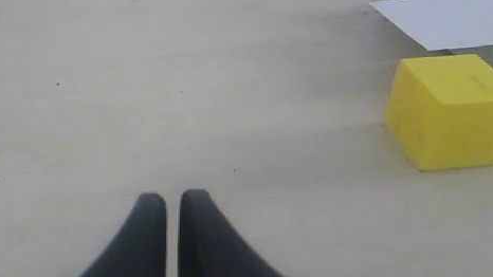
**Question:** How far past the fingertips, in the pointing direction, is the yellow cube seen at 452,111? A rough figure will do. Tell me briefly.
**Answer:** I'd say 22 centimetres.

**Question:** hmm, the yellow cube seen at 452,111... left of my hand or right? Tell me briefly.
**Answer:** For the yellow cube seen at 452,111, it's right.

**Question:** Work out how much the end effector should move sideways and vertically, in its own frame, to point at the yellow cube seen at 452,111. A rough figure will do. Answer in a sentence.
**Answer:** Move the gripper 18 centimetres to the right and 5 centimetres down.

